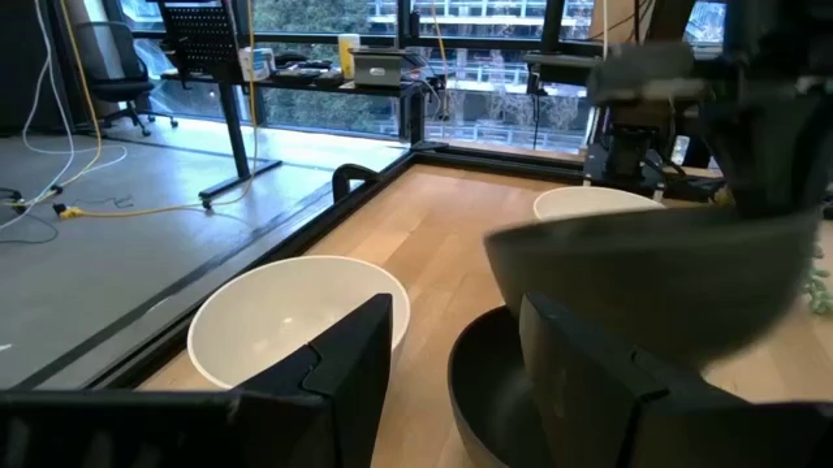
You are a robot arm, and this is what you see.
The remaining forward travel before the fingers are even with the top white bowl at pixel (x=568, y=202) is 15.3 in.
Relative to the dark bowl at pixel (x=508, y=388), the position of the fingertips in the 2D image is higher.
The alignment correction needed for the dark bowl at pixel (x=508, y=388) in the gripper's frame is 2.0 in to the right and 5.6 in down.
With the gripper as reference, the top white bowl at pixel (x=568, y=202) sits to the right.
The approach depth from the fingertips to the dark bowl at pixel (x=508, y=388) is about 5.7 in.
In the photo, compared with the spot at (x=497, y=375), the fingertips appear higher.
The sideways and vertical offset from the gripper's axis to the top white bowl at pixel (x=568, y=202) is 6.4 in to the right and 2.9 in down.
